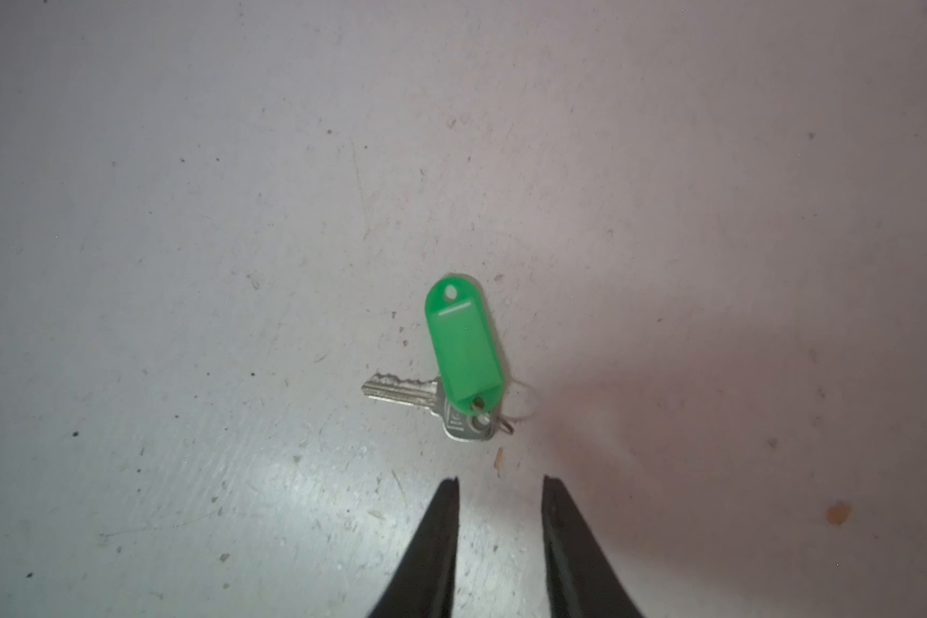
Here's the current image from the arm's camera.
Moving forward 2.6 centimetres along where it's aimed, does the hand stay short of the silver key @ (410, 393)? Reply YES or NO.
YES

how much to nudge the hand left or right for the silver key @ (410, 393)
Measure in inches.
It's 1.4 inches to the left.

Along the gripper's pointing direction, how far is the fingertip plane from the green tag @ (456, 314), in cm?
Roughly 5.8 centimetres.

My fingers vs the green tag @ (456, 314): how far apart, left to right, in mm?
Roughly 17 millimetres to the left for the green tag @ (456, 314).

